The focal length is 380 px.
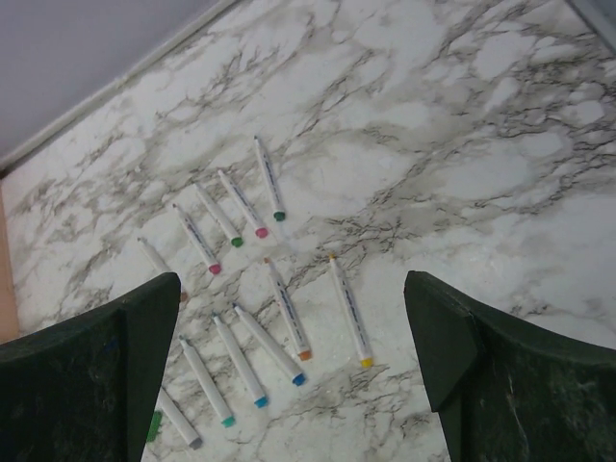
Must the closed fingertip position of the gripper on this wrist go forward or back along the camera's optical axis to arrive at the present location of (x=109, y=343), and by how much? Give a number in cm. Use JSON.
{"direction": "back", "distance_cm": 5.4}

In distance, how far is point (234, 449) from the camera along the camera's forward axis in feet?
1.25

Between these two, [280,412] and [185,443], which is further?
[185,443]

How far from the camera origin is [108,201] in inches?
20.77

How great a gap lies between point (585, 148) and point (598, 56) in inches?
3.46

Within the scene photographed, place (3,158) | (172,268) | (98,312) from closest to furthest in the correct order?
(98,312)
(172,268)
(3,158)

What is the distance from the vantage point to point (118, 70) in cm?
58.3

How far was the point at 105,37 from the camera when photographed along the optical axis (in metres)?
0.53

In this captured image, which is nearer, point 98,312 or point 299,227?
point 98,312

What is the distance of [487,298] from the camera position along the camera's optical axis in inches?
12.75

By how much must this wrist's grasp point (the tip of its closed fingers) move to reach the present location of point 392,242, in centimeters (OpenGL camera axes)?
(8.6, 0.9, -21.6)

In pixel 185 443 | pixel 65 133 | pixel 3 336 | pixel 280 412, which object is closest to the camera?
pixel 280 412

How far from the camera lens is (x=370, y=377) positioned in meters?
0.35

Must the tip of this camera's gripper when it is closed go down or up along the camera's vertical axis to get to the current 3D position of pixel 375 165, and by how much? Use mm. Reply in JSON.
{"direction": "up", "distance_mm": 88}

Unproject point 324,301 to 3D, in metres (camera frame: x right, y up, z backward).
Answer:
(0.015, -0.069, -0.378)

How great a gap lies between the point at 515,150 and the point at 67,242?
578mm

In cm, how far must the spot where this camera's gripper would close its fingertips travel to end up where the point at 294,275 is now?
24.9

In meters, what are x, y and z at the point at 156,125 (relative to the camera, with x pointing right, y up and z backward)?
(-0.213, 0.149, -0.524)

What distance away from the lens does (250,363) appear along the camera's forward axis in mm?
393

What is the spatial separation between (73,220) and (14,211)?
0.483 ft

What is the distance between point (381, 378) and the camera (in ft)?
1.12

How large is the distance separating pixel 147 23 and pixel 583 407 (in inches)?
25.22

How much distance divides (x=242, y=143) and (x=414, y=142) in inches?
8.05

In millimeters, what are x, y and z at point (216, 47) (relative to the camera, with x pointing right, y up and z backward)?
(-128, 253, -515)

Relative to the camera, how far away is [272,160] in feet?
1.44

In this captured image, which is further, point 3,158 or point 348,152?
point 3,158

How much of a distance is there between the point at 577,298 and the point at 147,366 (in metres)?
0.32
